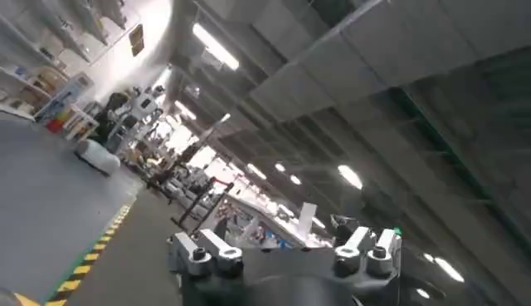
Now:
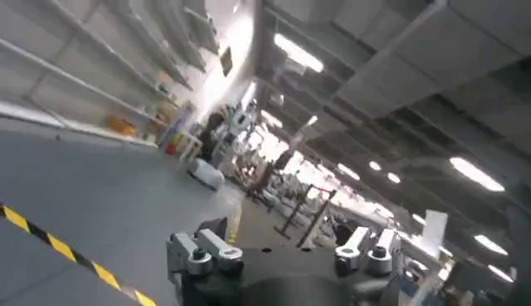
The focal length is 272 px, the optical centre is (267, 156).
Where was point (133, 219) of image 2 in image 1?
out of view
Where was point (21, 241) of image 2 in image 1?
out of view
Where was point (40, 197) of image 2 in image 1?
out of view
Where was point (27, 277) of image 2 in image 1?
out of view
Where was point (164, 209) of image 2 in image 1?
[29, 187]
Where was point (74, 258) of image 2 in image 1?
out of view
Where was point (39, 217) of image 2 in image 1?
out of view
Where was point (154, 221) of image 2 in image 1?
[9, 197]
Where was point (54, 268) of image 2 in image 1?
out of view
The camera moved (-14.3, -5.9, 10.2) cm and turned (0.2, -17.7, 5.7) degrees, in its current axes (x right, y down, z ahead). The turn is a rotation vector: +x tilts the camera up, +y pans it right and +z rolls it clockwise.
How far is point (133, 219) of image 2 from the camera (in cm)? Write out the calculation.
Same point in image 1: out of view, so can't triangulate
Estimated depth ≈ 144.4 cm
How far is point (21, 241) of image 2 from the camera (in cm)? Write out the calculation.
Same point in image 1: out of view, so can't triangulate
Estimated depth ≈ 82.3 cm
